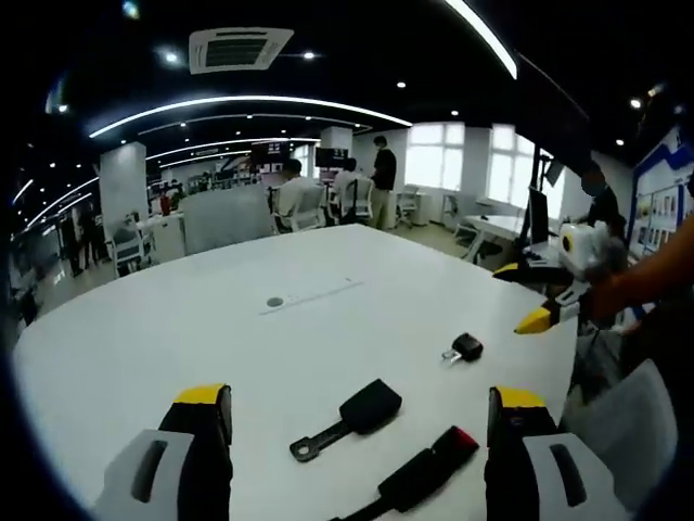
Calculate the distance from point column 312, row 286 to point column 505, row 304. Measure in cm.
around 52.9 centimeters
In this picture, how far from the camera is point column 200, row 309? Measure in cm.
around 45.8 centimeters
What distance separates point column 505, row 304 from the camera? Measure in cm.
around 53.2 centimeters
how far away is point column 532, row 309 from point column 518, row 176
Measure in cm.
around 411.4 centimeters
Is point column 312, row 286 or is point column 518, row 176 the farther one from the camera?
point column 518, row 176
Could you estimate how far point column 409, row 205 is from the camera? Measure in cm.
around 446.4 centimeters
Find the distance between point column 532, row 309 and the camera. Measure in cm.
around 50.4 centimeters
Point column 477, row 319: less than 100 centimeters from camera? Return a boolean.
true
